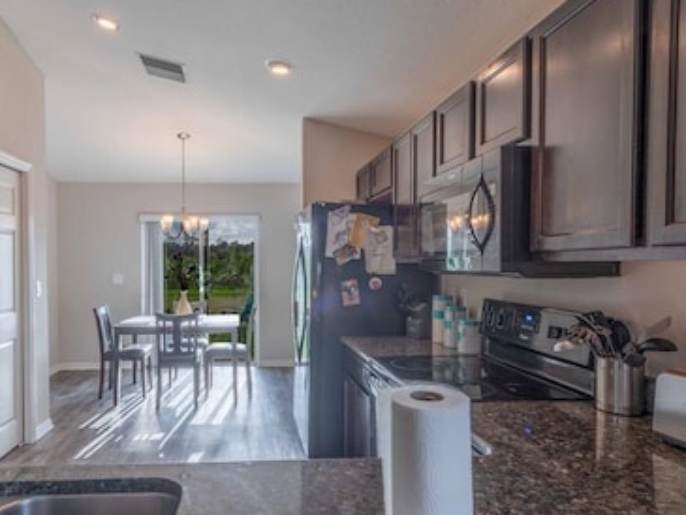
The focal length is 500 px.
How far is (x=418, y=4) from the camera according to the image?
2193 mm

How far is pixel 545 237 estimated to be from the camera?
1.58m

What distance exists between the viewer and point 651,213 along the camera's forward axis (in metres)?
1.17

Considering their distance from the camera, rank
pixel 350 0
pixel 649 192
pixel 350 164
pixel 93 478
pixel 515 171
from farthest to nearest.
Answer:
1. pixel 350 164
2. pixel 350 0
3. pixel 515 171
4. pixel 649 192
5. pixel 93 478

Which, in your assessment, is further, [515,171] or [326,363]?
[326,363]

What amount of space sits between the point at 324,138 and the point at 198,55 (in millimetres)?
1337

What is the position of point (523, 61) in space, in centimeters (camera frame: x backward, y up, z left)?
(-167, 61, -54)

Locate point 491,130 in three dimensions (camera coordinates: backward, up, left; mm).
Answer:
(-1893, 450, -510)

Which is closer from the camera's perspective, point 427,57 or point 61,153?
point 427,57

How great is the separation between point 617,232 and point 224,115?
3635mm

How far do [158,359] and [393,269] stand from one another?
2.39 meters

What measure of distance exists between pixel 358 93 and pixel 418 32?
0.93m

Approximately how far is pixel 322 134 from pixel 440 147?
1.95 meters

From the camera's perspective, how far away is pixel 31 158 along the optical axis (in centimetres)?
341

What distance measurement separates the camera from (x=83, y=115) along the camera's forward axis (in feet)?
14.6

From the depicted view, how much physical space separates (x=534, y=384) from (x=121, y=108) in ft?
13.0

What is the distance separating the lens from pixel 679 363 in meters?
1.53

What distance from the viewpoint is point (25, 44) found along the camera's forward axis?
3.25m

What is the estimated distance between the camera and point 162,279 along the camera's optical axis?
6.21 meters

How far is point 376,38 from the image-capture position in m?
2.53

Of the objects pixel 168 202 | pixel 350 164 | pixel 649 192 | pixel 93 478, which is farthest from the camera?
pixel 168 202

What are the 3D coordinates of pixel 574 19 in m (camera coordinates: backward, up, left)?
(-1.43, 0.62, -0.59)

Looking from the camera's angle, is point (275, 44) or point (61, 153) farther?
point (61, 153)
